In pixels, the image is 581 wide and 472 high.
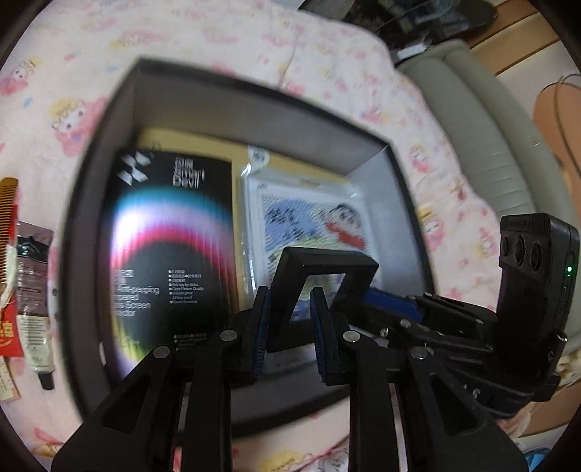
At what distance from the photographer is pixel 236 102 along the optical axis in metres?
0.159

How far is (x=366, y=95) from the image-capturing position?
48.2cm

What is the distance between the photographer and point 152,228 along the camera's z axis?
0.434ft

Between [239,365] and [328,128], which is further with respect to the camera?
[328,128]

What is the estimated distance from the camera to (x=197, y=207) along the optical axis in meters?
0.155

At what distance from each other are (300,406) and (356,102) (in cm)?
55.8

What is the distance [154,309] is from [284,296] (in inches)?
3.35

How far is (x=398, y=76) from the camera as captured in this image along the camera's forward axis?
59.8cm

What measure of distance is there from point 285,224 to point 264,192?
0.035m

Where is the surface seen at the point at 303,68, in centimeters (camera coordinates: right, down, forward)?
(3.0, -35.9, 37.6)

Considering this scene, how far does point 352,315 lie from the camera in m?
0.134

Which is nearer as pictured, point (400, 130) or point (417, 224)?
point (417, 224)

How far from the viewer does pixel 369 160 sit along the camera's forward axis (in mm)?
267

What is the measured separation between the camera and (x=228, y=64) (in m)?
0.269

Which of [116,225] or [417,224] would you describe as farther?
[417,224]

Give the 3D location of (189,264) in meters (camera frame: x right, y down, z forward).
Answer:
(-0.068, 0.019, 0.141)

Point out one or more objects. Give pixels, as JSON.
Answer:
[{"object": "open dark box", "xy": [109, 120]}]

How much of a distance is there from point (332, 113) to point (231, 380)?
8.75 inches
